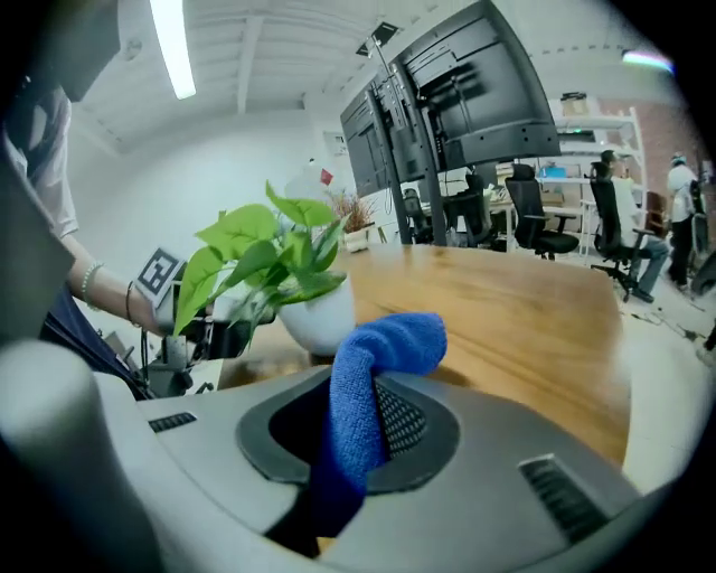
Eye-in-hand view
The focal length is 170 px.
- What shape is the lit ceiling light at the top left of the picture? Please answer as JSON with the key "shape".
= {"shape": "long rectangle"}
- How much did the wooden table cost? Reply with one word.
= Unknown
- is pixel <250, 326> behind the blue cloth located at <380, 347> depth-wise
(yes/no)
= yes
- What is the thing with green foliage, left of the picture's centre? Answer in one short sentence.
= It is a leafy green plant in a white pot.
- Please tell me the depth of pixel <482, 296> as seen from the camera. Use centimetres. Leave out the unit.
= 21.5
